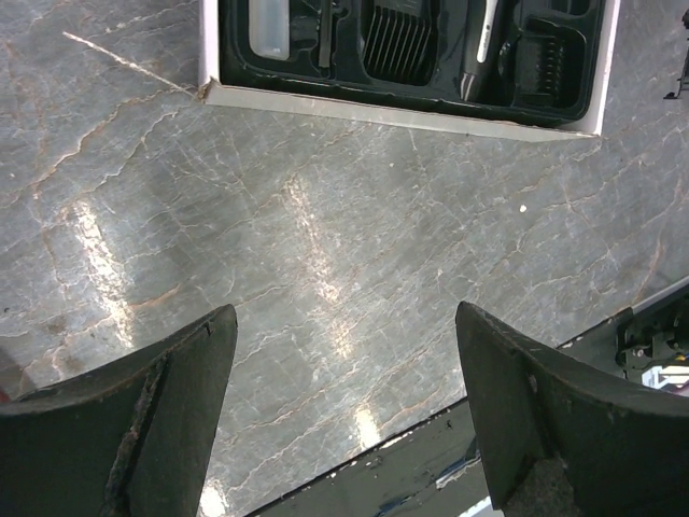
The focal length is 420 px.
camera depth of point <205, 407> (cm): 11.5
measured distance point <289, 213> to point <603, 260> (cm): 32.9
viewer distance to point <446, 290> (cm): 35.0
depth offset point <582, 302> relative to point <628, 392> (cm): 35.0
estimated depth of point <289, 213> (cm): 28.5
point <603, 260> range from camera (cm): 42.3
